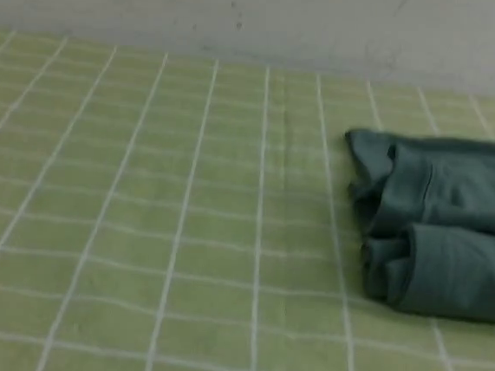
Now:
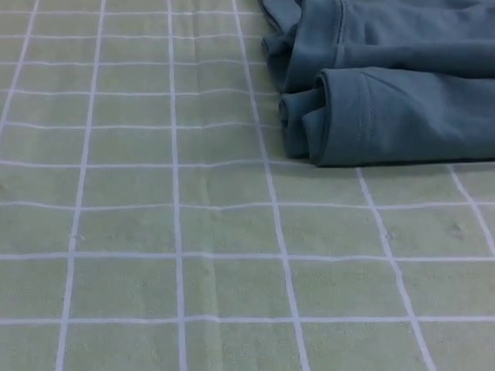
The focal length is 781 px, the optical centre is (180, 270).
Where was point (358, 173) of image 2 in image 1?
[433, 324]
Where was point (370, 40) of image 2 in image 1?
[456, 201]
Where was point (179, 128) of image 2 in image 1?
[263, 253]
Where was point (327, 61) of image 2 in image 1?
[414, 215]
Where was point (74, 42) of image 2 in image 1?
[172, 158]
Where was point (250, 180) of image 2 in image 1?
[328, 313]
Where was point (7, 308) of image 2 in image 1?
out of view
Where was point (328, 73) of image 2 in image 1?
[416, 227]
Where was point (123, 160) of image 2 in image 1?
[208, 275]
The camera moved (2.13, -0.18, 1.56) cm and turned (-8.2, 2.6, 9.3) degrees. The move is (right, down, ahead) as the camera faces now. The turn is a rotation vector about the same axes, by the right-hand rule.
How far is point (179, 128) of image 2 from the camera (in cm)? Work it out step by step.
In image 1: (263, 253)
Lens distortion: small
Without the rotation = (263, 253) rotated by (8.2, -2.6, -9.3) degrees = (215, 130)
Shift in x = 215 − 179 = 36 px
Pixels from centre = 215 − 180 = 35 px
Depth = (focal length × move right − pixels from centre × move ahead) ÷ shift = (781 × 2.13 − 35 × 1.56) ÷ 36 = (1663.53 − 54.6) ÷ 36 = 1608.93 ÷ 36 = 44.7 cm
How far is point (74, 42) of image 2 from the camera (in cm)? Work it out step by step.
In image 1: (172, 158)
Lens distortion: small
Without the rotation = (172, 158) rotated by (8.2, -2.6, -9.3) degrees = (108, 47)
Shift in x = 108 − 74 = 34 px
Pixels from centre = 108 − 180 = -72 px
Depth = (focal length × move right − pixels from centre × move ahead) ÷ shift = (781 × 2.13 − (-72) × 1.56) ÷ 34 = (1663.53 − (-112.32)) ÷ 34 = 1775.85 ÷ 34 = 52.2 cm
